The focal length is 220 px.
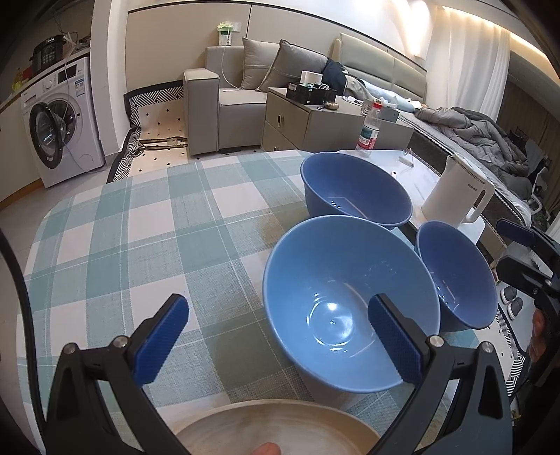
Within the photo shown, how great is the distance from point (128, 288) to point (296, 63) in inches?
63.22

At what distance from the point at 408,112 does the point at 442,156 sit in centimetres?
103.3

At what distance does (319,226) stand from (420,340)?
0.156 m

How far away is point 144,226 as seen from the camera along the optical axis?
11.01 inches

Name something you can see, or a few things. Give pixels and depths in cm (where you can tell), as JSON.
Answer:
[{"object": "beige plate", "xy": [273, 431]}, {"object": "smaller bowl", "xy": [455, 273], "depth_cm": 25.0}, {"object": "deep bowl", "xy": [354, 189], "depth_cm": 34.8}, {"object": "checked tablecloth", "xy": [140, 238], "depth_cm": 26.4}, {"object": "large bowl", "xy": [336, 298], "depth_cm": 23.2}, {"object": "cabinet", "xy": [315, 123], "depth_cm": 71.3}]

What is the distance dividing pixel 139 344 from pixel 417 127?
1.825m

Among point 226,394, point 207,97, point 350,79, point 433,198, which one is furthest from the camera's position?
point 350,79

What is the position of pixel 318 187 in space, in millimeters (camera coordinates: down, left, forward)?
(-70, -64, 329)

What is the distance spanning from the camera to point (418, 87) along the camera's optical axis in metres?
2.057

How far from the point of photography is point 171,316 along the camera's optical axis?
8.8 centimetres

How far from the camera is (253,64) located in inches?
50.38

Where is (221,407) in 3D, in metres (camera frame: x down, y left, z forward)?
(0.133, 0.043, 0.119)

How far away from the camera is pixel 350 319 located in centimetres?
21.9

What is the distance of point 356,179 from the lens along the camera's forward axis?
34.4 cm

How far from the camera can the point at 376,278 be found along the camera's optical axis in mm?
223

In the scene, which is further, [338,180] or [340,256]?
[338,180]

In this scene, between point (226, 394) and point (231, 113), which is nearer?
point (226, 394)

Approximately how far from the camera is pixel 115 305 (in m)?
0.192
